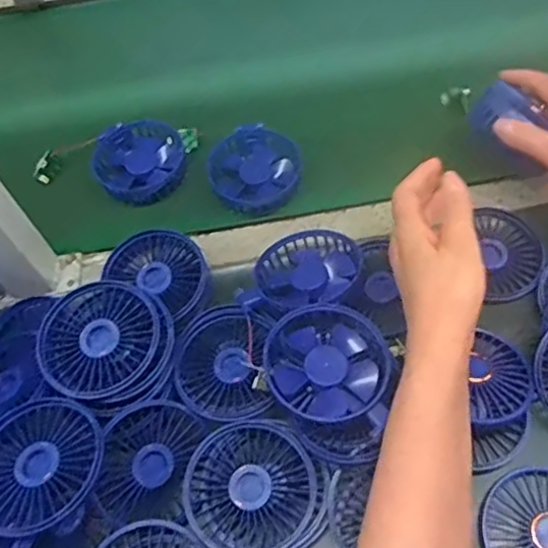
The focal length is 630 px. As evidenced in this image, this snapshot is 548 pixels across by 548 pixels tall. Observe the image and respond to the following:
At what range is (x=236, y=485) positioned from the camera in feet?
1.486

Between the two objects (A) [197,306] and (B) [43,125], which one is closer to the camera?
(A) [197,306]

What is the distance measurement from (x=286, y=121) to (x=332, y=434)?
39.6 centimetres

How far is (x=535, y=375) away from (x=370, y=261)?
0.494ft

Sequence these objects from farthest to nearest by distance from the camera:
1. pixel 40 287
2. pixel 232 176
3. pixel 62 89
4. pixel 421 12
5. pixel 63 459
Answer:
pixel 421 12
pixel 62 89
pixel 232 176
pixel 40 287
pixel 63 459

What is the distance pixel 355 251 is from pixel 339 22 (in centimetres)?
39.5

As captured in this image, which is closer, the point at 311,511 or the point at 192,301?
the point at 311,511

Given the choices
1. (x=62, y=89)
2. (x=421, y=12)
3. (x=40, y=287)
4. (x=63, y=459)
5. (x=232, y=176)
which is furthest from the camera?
(x=421, y=12)

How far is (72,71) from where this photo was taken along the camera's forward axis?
687 millimetres

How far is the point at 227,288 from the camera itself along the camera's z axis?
0.533 metres

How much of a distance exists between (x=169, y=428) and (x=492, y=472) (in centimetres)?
23.3

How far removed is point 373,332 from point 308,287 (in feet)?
0.218

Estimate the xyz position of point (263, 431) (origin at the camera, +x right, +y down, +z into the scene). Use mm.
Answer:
(-7, 111, 470)

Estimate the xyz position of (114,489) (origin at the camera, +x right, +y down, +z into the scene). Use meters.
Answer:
(-0.107, 0.144, 0.453)

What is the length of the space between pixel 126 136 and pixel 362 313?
299 mm

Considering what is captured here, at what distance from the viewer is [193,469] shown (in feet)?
1.484

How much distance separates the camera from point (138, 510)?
45.3 cm

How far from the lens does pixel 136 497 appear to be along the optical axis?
0.456 metres

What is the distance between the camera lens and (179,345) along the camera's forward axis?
49.6 cm

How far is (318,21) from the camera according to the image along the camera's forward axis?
776 millimetres

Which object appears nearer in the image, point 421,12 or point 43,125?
point 43,125

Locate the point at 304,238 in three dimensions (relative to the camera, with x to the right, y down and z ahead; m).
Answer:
(0.027, -0.032, 0.548)

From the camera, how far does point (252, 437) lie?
46.7cm
